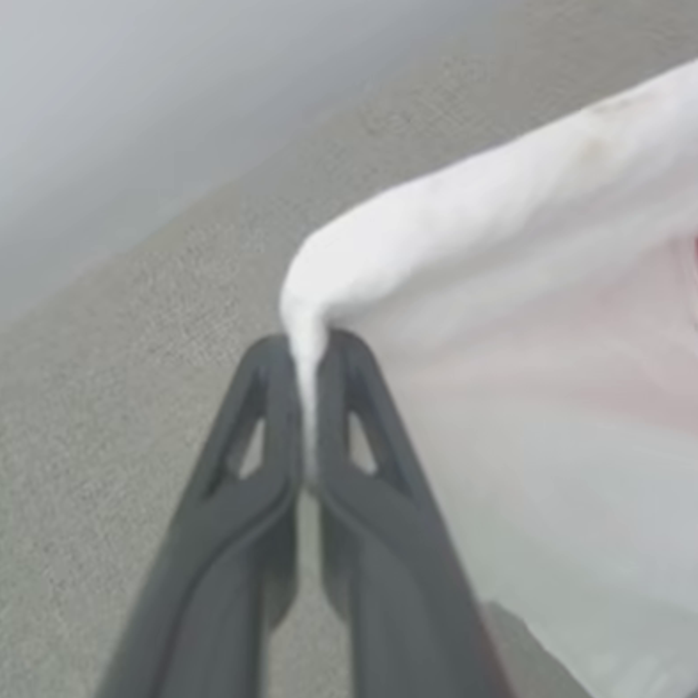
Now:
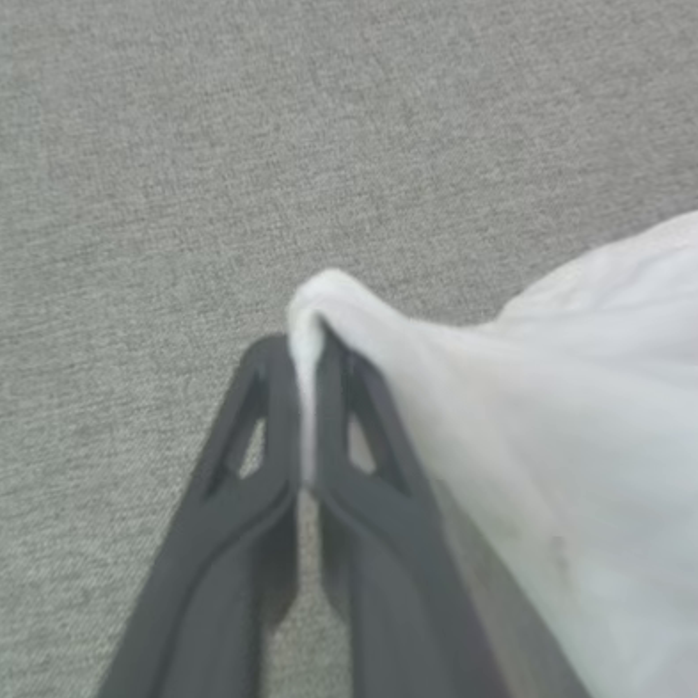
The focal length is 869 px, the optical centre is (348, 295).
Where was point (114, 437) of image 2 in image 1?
out of view
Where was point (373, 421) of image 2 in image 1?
on the gripper
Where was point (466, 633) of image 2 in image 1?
on the gripper
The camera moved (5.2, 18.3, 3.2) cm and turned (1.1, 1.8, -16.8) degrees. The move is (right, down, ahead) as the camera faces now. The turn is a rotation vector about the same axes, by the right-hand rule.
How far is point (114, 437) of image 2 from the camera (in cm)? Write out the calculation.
In image 1: out of view, so can't triangulate
Depth by eye ≈ 18.8 cm
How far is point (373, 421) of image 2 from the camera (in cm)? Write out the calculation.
In image 1: it moves with the camera, so can't triangulate
Depth by eye ≈ 9.0 cm
